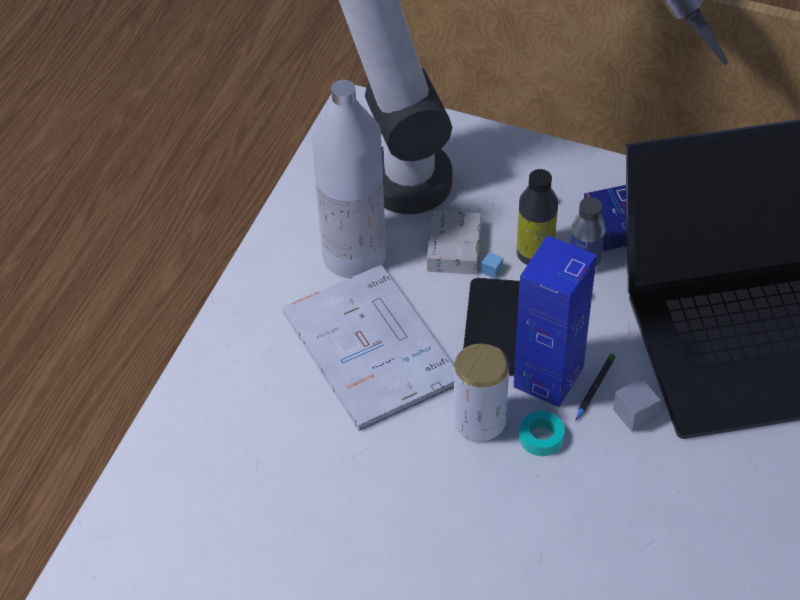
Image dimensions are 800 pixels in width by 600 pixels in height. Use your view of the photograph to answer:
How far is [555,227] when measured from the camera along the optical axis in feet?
6.959

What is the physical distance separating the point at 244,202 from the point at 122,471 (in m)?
1.617

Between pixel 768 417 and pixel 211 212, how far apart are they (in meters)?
1.792

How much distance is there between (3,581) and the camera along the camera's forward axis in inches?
115.27

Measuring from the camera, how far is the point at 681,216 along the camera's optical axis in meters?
2.065

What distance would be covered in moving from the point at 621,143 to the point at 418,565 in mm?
991

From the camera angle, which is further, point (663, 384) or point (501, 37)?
point (501, 37)

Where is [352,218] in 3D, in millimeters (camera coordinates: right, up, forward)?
(-62, 106, 2058)

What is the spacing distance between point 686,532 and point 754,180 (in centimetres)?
47.9

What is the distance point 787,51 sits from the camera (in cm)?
233.7

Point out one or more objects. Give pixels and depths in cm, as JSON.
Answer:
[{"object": "bottle", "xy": [589, 228], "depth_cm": 207.8}, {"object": "phone", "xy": [493, 315], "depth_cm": 209.6}]

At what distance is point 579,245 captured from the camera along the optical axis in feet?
6.901

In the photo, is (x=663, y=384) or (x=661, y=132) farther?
(x=661, y=132)

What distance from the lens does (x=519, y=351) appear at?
1.967 meters

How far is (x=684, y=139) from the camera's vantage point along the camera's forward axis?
2012 mm

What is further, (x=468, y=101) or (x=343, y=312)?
(x=468, y=101)

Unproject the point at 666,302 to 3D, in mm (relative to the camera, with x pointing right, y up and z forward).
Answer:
(354, -3, 2100)

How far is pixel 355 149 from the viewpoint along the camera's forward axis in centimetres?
197.0
